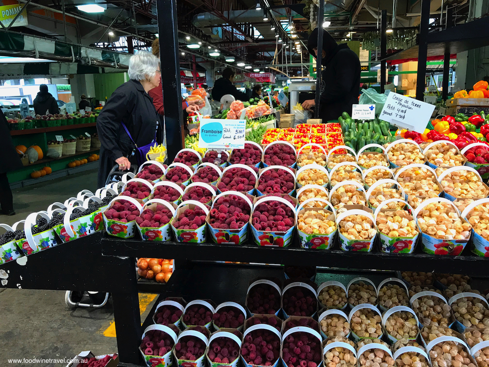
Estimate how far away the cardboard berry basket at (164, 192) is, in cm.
168.4
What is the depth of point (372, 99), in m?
3.926
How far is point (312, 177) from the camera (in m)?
1.813
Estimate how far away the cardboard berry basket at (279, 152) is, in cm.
213.3
